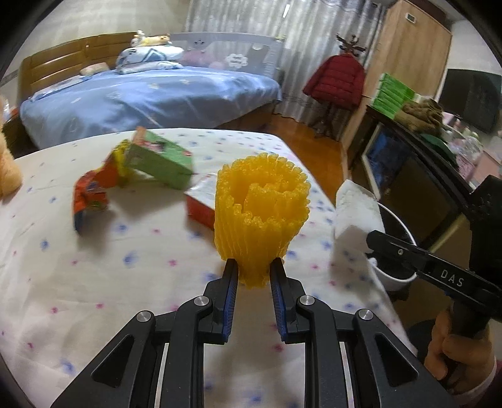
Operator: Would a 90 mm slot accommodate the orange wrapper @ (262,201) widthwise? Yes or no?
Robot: yes
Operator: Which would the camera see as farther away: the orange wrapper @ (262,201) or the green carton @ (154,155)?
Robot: the green carton
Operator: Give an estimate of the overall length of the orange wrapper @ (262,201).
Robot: 85 mm
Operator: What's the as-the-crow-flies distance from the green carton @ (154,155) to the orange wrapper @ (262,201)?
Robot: 159 mm
